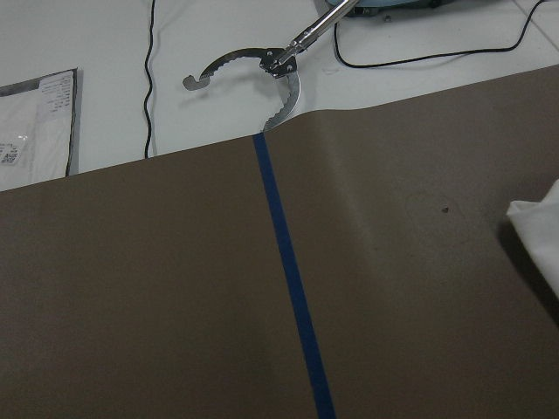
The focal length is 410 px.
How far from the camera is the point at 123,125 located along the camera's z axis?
0.533 metres

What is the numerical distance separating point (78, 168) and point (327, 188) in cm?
33.9

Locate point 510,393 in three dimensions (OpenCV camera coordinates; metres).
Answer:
(0.135, 0.107, 0.238)

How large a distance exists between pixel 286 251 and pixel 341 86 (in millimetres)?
312

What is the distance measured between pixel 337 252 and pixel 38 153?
42.4cm

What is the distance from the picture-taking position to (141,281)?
301 millimetres

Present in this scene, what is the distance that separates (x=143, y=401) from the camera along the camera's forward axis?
0.845 ft

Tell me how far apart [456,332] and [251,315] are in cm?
13.3

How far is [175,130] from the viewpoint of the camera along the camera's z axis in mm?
522

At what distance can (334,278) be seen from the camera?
28.6 centimetres

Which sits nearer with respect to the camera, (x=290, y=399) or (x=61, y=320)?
(x=290, y=399)

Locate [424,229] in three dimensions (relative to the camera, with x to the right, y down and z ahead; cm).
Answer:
(10.6, 1.3, 29.8)

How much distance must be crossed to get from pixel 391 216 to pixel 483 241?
65mm

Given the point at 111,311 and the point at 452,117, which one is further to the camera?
the point at 452,117

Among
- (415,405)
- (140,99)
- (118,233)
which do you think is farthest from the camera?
(140,99)

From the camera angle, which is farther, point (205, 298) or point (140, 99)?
point (140, 99)

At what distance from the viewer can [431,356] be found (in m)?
0.253

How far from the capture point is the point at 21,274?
0.315 meters

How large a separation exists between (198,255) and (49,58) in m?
0.501

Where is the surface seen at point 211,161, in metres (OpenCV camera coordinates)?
(-0.059, -0.043, 0.352)

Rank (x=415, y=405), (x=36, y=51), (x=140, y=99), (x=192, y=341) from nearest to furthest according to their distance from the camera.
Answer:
(x=415, y=405), (x=192, y=341), (x=140, y=99), (x=36, y=51)

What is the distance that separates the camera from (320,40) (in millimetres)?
584

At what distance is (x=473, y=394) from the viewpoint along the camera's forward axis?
240 mm
